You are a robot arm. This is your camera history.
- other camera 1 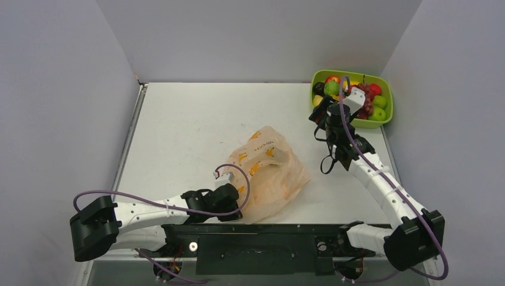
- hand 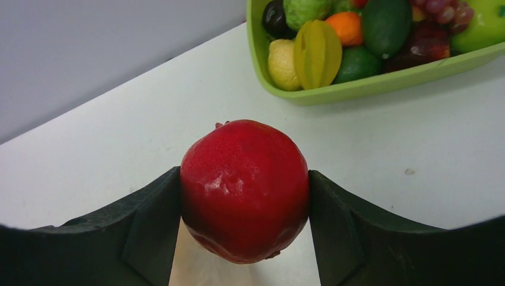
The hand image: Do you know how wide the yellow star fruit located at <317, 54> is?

The span of the yellow star fruit located at <317, 54> from edge to edge is 0.064 metres.

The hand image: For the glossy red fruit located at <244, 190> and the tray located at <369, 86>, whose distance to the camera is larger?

From the camera's viewpoint, the farther of the glossy red fruit located at <244, 190> and the tray located at <369, 86> is the tray.

